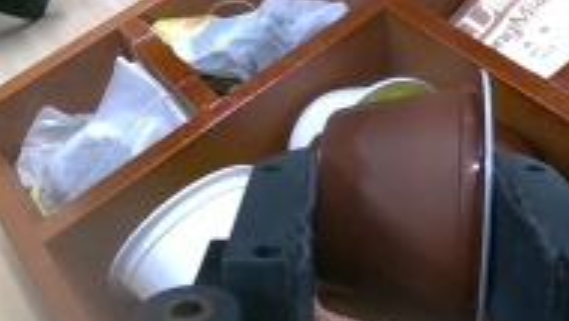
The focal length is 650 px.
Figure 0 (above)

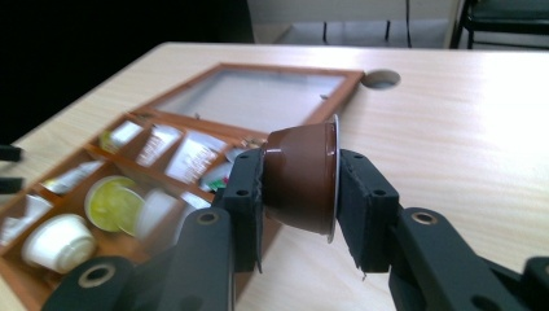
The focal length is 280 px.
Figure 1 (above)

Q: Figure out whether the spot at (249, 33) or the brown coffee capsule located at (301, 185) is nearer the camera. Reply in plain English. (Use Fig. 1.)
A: It looks like the brown coffee capsule located at (301, 185) is nearer.
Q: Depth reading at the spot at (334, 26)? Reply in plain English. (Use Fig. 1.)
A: I'd say 211.2 centimetres.
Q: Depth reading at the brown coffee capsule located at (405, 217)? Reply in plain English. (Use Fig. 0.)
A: 9.5 centimetres.
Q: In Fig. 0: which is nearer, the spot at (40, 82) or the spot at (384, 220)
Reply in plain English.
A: Should be the spot at (384, 220).
